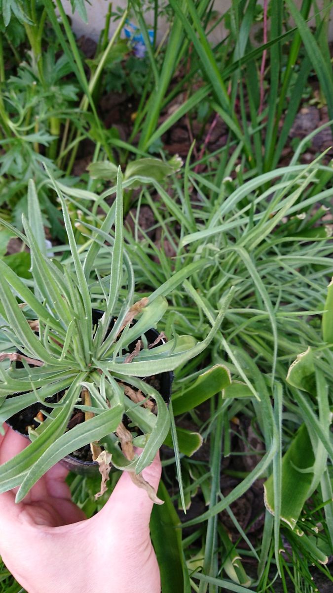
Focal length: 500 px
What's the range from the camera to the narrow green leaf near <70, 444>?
0.261 m
